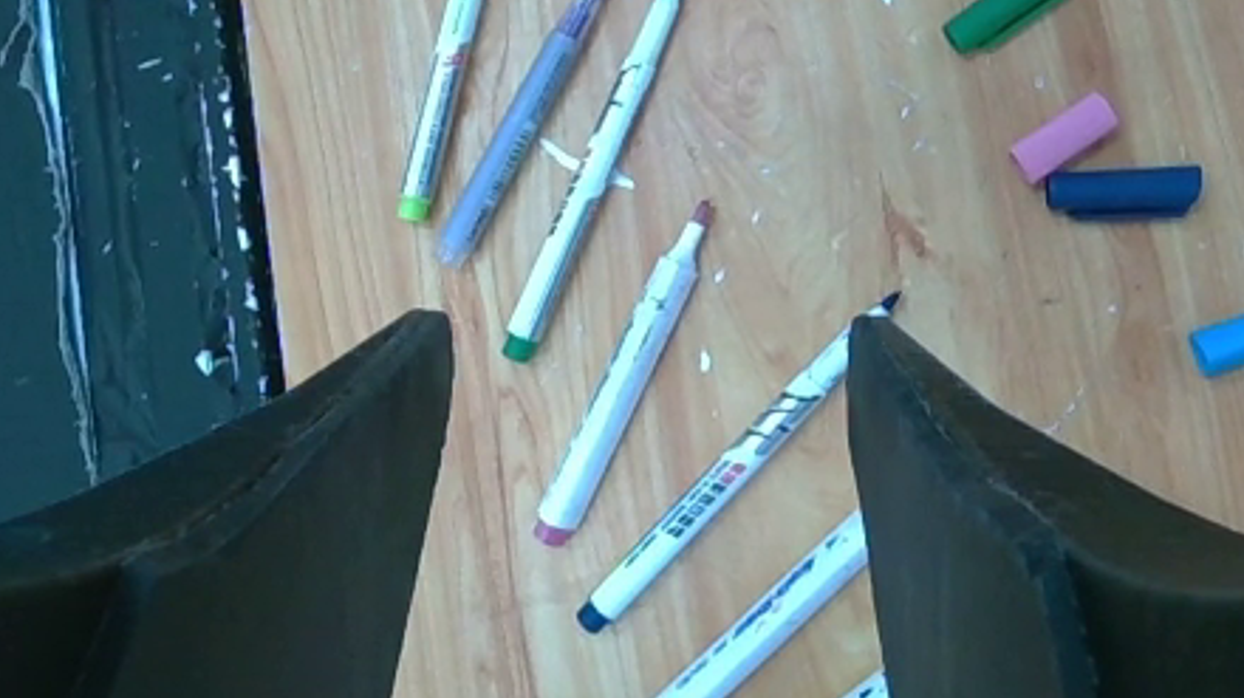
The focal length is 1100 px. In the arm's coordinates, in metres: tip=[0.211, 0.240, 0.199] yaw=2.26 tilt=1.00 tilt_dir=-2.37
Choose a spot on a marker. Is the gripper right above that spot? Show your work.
Marker: pixel (674, 278)
Spot straight below the gripper: (757, 341)
Offset right in the image ≈ -0.024 m
Offset up in the image ≈ 0.018 m
Image right, in the arm's axes = (cos(yaw), sin(yaw)) = (cos(2.26), sin(2.26)) = (-0.636, 0.772)
Image up, in the arm's axes = (-sin(yaw), cos(yaw)) = (-0.772, -0.636)
Move = offset right × image right + offset up × image up = -0.024 × (-0.636, 0.772) + 0.018 × (-0.772, -0.636) = (0.001, -0.030) m
Goal = tip + move = (0.211, 0.240) + (0.001, -0.030) = (0.212, 0.210) m
Distance to move = √(0.001² + (-0.030)²) = 0.030 m
Lined up (within 0.02 m)? 0.030 ≥ 0.02, so no
